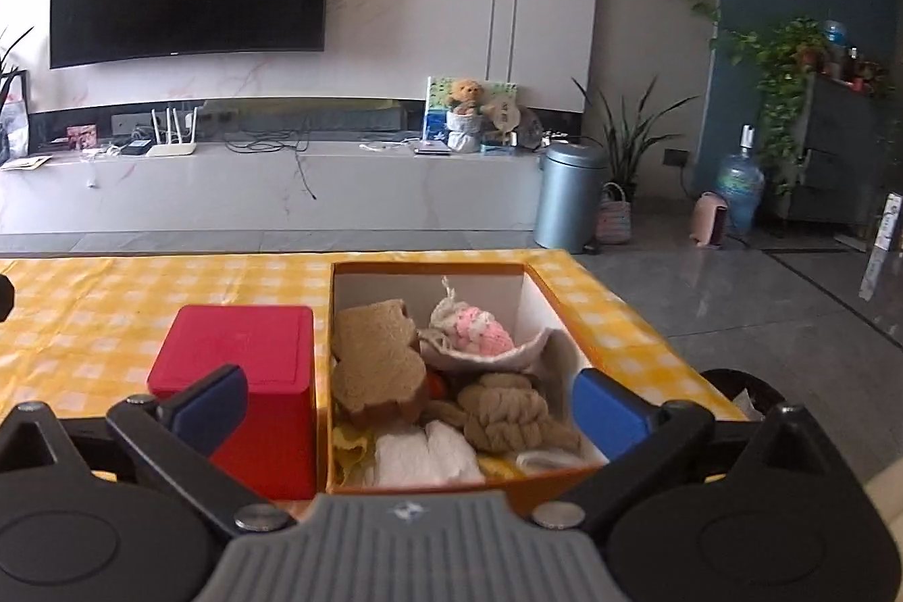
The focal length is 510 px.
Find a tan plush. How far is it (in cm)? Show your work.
Location: (379, 373)
Opposite edges: (332, 370), (422, 358)
Apparent size = √((422 - 332)² + (370 - 358)²) = 91 px
Physical size ≈ 7.1 cm
Depth = focal length × physical size / apparent size = 510 × 7.1 / 91 = 39.8 cm
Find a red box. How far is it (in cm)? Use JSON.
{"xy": [267, 339], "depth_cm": 36.2}
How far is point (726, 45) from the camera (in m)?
2.075
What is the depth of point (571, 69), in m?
2.060
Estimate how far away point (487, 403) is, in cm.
36.5
